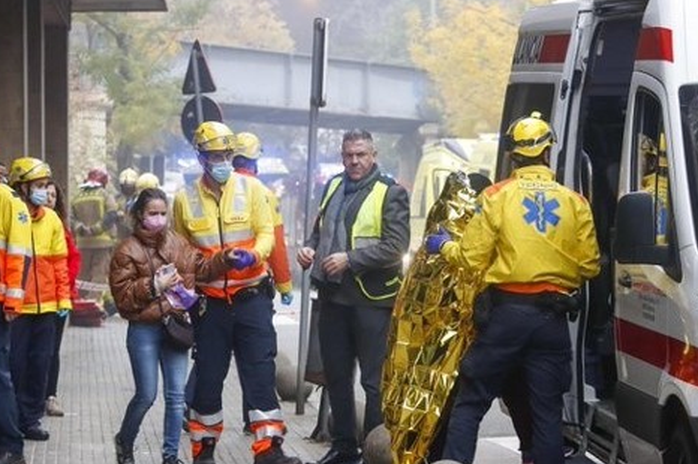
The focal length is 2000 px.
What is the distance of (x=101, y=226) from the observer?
86.8ft

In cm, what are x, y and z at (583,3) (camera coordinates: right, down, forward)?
(129, -126, 1100)

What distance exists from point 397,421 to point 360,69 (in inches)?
1987

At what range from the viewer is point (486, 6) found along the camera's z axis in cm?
6250

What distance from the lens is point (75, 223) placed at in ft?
85.7

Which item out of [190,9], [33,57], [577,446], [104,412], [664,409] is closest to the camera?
[664,409]

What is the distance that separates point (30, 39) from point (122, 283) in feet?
37.1

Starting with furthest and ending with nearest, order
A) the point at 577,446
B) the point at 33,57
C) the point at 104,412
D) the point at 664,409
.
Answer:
the point at 33,57 → the point at 104,412 → the point at 577,446 → the point at 664,409

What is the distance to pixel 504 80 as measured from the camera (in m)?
57.0

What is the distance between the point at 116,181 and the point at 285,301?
3474 cm

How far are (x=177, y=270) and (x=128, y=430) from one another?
1.01 metres

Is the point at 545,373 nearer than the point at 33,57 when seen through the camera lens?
Yes

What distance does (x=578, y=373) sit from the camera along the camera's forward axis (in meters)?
10.6

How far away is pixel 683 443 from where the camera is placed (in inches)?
339

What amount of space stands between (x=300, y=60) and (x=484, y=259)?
50.3 meters

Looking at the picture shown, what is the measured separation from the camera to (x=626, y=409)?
31.6 feet

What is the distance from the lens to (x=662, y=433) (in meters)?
8.98

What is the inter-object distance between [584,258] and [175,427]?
2.79m

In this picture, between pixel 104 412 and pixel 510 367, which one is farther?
pixel 104 412

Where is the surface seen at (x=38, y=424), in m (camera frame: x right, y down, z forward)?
(-2.04, 1.26, 13.04)

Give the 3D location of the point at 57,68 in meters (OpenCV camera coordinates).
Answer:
(-4.00, -2.25, 27.40)

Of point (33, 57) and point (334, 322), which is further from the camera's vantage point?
point (33, 57)

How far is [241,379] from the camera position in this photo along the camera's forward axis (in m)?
11.6
